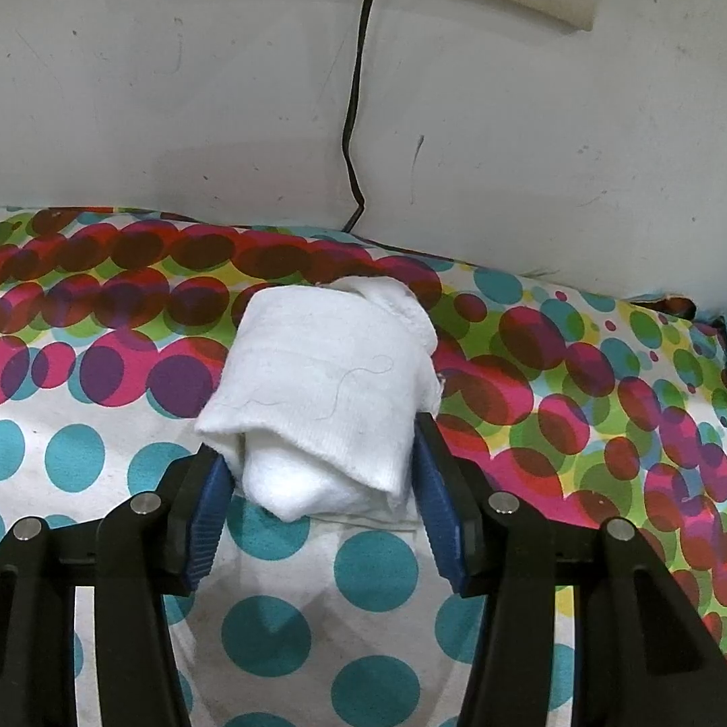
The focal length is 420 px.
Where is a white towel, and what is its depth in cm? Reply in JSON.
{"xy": [329, 373], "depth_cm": 9.1}
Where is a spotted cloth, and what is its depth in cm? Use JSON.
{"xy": [71, 339], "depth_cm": 14.3}
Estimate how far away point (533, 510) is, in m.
0.068
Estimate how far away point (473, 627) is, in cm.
8.9
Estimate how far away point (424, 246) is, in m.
0.187
